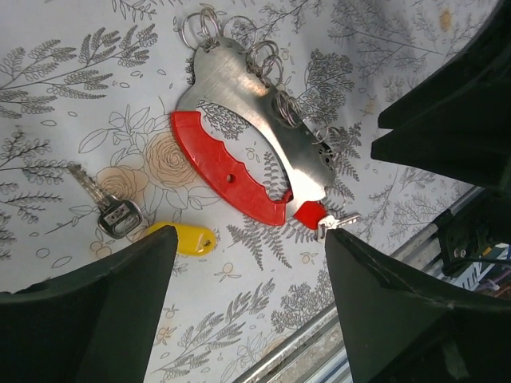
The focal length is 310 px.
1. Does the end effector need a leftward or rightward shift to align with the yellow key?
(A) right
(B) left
(B) left
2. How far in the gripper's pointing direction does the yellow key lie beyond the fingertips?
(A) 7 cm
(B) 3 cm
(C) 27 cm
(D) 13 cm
(B) 3 cm
